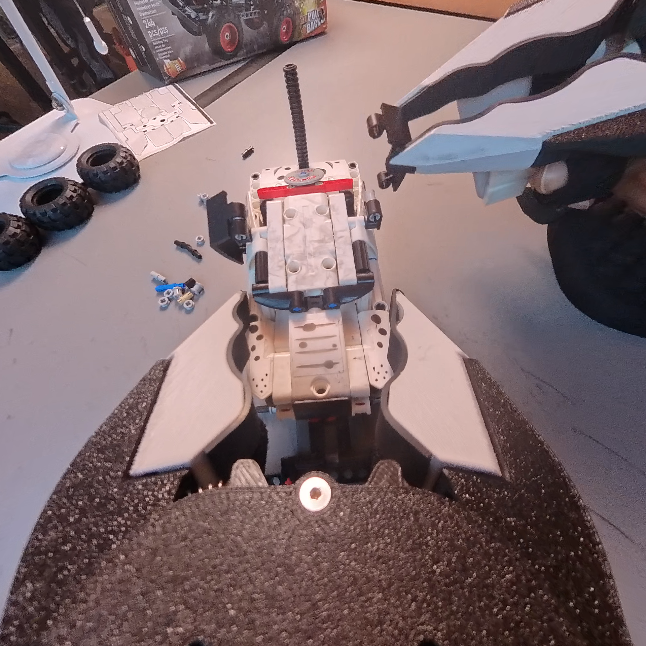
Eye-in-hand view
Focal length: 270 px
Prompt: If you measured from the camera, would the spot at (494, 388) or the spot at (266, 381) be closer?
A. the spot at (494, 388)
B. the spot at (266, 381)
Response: A. the spot at (494, 388)

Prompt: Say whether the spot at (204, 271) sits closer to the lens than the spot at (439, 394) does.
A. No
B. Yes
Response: A. No

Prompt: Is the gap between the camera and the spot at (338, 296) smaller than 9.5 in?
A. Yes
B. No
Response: A. Yes

